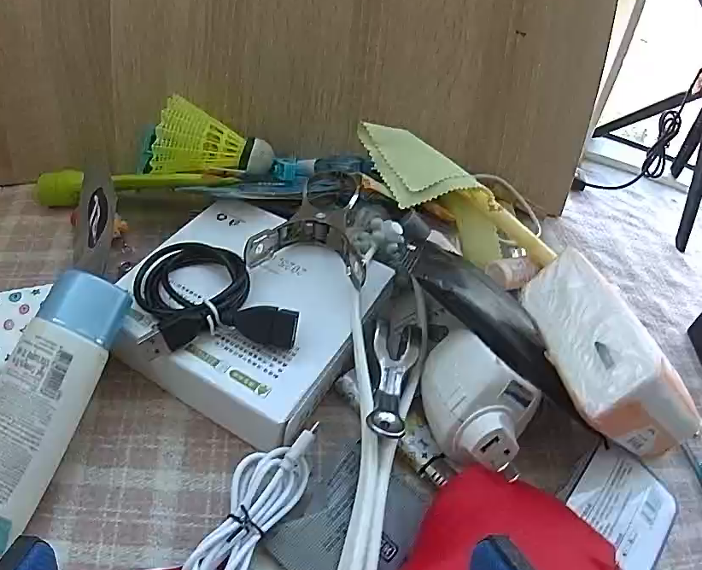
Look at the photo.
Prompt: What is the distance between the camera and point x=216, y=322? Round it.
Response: 9 in

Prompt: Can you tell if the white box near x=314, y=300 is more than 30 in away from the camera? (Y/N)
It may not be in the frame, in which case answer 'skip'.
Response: N

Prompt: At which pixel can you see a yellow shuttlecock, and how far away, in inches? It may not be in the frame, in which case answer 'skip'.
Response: x=208, y=135, 13 in

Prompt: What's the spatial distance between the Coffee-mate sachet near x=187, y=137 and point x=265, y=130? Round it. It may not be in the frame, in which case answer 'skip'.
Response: skip

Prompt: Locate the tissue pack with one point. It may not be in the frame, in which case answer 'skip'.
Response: x=605, y=348

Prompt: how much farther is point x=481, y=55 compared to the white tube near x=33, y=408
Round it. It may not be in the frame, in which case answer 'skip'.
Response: 7 in

